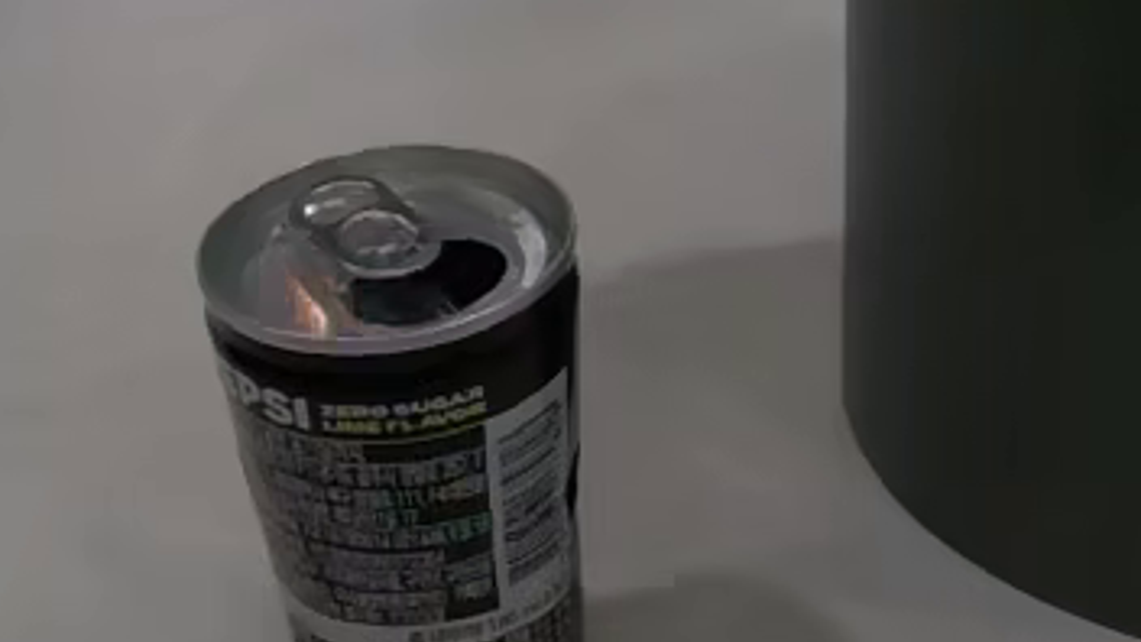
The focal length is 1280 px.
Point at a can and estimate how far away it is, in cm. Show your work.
Location: (400, 500)
Edge pixels: (251, 490), (575, 485)
Apparent size = √((575 − 251)² + (490 − 485)²) = 324 px
Actual size ≈ 4.8 cm
Depth = focal length × actual size / apparent size = 1280 × 4.8 / 324 = 19.0 cm
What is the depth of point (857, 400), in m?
0.28
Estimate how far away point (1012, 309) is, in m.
0.22
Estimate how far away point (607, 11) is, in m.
0.49
